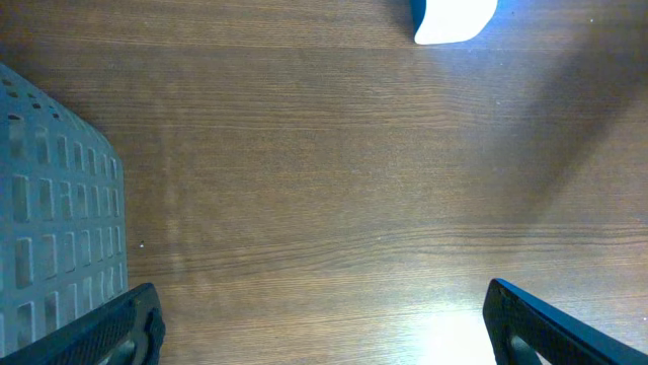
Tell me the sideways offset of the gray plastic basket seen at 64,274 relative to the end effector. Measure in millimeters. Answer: left by 182
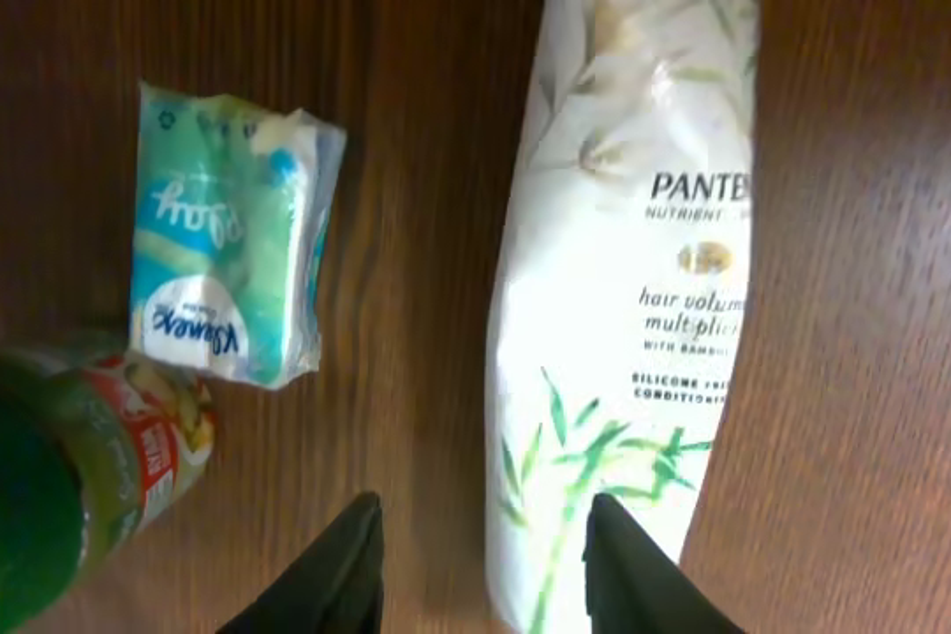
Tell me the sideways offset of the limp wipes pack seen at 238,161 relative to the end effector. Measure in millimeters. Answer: left by 60
